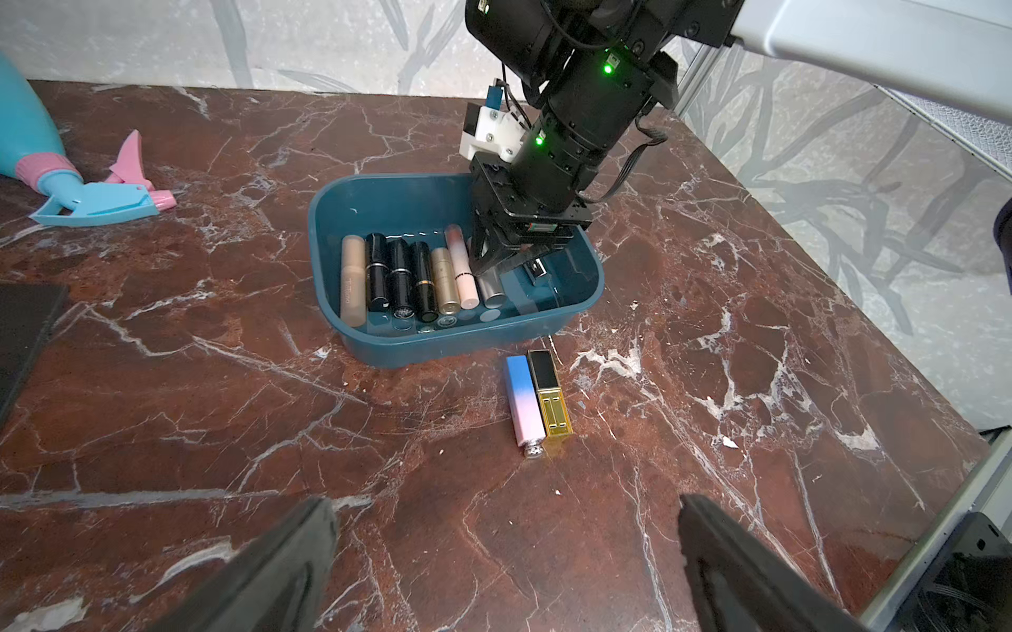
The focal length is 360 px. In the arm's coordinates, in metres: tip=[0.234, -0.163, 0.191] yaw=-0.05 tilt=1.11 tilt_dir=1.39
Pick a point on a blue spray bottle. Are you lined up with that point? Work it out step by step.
Blue spray bottle: pixel (99, 200)
Spot straight below the gripper: (430, 559)
Gap right in the picture ~ -0.300 m
Gap up in the picture ~ 0.227 m
Picture right, in the arm's axes = (cos(yaw), sin(yaw)) = (cos(-0.05), sin(-0.05)) = (0.999, -0.050)
Picture up, in the arm's axes = (-sin(yaw), cos(yaw)) = (0.050, 0.999)
Move = gap right * picture right + gap up * picture up = -0.300 * (0.999, -0.050) + 0.227 * (0.050, 0.999) = (-0.288, 0.242) m
Target = tip + move = (0.234, -0.163) + (-0.288, 0.242) = (-0.054, 0.079) m
Length of the move = sqrt((-0.288)**2 + 0.242**2) = 0.376 m
Lined up (within 0.02 m)? 0.376 >= 0.02, so no
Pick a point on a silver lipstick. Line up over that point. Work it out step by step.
Silver lipstick: pixel (493, 289)
Spot straight below the gripper: (430, 559)
Gap right in the picture ~ 0.035 m
Gap up in the picture ~ 0.210 m
Picture right, in the arm's axes = (cos(yaw), sin(yaw)) = (cos(-0.05), sin(-0.05)) = (0.999, -0.050)
Picture up, in the arm's axes = (-sin(yaw), cos(yaw)) = (0.050, 0.999)
Move = gap right * picture right + gap up * picture up = 0.035 * (0.999, -0.050) + 0.210 * (0.050, 0.999) = (0.045, 0.208) m
Target = tip + move = (0.234, -0.163) + (0.045, 0.208) = (0.279, 0.045) m
Length of the move = sqrt(0.045**2 + 0.208**2) = 0.213 m
Lined up before moving (within 0.02 m)? 0.213 >= 0.02, so no
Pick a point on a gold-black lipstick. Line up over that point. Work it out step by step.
Gold-black lipstick: pixel (549, 395)
Spot straight below the gripper: (430, 559)
Gap right in the picture ~ 0.086 m
Gap up in the picture ~ 0.111 m
Picture right, in the arm's axes = (cos(yaw), sin(yaw)) = (cos(-0.05), sin(-0.05)) = (0.999, -0.050)
Picture up, in the arm's axes = (-sin(yaw), cos(yaw)) = (0.050, 0.999)
Move = gap right * picture right + gap up * picture up = 0.086 * (0.999, -0.050) + 0.111 * (0.050, 0.999) = (0.091, 0.107) m
Target = tip + move = (0.234, -0.163) + (0.091, 0.107) = (0.325, -0.056) m
Length of the move = sqrt(0.091**2 + 0.107**2) = 0.140 m
Lined up before moving (within 0.02 m)? 0.140 >= 0.02, so no
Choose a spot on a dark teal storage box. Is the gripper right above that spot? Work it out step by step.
Dark teal storage box: pixel (329, 220)
Spot straight below the gripper: (430, 559)
Gap right in the picture ~ -0.121 m
Gap up in the picture ~ 0.231 m
Picture right, in the arm's axes = (cos(yaw), sin(yaw)) = (cos(-0.05), sin(-0.05)) = (0.999, -0.050)
Picture up, in the arm's axes = (-sin(yaw), cos(yaw)) = (0.050, 0.999)
Move = gap right * picture right + gap up * picture up = -0.121 * (0.999, -0.050) + 0.231 * (0.050, 0.999) = (-0.109, 0.237) m
Target = tip + move = (0.234, -0.163) + (-0.109, 0.237) = (0.125, 0.074) m
Length of the move = sqrt((-0.109)**2 + 0.237**2) = 0.261 m
Lined up (within 0.02 m)? 0.261 >= 0.02, so no
